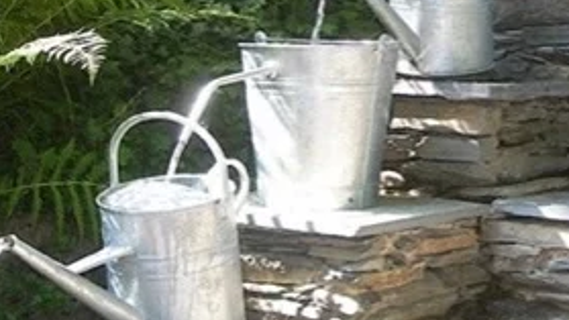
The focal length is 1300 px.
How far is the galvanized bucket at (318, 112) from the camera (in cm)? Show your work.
Edges: (318, 39), (318, 210)
Actual size ≈ 31.0 cm
Apparent size = 210 - 39 = 171 px
Depth = focal length * actual size / apparent size = 1300 * 31.0 / 171 = 235.7 cm
